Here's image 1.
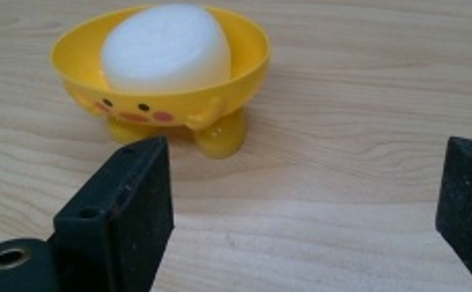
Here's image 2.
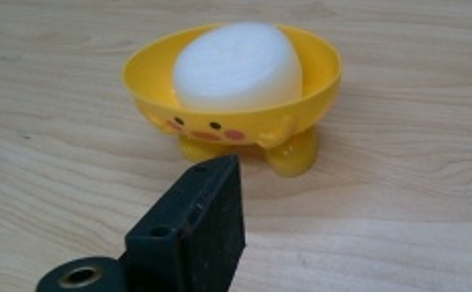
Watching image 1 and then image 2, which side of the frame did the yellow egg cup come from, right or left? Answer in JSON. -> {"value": "left"}
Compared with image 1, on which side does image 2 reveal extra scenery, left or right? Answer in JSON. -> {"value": "left"}
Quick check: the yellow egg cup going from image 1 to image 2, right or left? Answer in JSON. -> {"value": "right"}
